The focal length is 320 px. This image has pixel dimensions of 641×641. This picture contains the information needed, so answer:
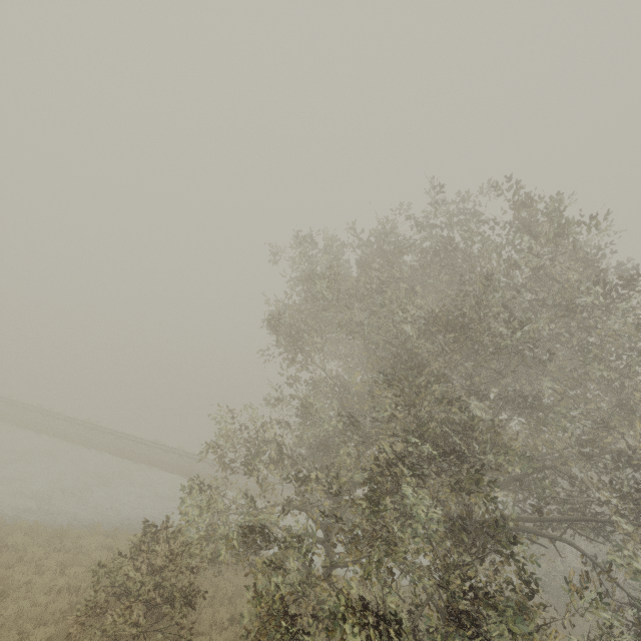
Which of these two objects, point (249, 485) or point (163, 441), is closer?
point (249, 485)

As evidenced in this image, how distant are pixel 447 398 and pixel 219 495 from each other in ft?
28.4

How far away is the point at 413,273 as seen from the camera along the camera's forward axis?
10945mm

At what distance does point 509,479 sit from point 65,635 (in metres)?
12.8

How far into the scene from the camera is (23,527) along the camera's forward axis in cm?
1228

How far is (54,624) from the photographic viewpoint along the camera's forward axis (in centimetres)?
903

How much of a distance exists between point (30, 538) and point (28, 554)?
1.45 meters

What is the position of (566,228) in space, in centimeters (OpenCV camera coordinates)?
(541, -201, 705)

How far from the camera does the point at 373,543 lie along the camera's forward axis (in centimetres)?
671

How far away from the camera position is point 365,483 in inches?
301

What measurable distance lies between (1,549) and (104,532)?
332cm

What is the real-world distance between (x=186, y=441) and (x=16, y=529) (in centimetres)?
3100

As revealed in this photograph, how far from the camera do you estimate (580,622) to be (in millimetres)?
19094

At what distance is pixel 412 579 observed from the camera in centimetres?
745

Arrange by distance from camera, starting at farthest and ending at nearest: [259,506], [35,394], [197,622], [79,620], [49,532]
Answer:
[35,394], [259,506], [49,532], [197,622], [79,620]

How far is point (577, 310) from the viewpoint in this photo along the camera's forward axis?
7.14 metres

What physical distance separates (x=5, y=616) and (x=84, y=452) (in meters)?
19.9

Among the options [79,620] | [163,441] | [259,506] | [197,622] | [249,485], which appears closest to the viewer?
[79,620]

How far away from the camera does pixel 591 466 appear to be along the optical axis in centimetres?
789

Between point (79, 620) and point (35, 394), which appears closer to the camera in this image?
point (79, 620)

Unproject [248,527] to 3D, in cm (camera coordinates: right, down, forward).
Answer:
(-176, 508, 788)

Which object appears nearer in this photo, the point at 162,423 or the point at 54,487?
the point at 54,487
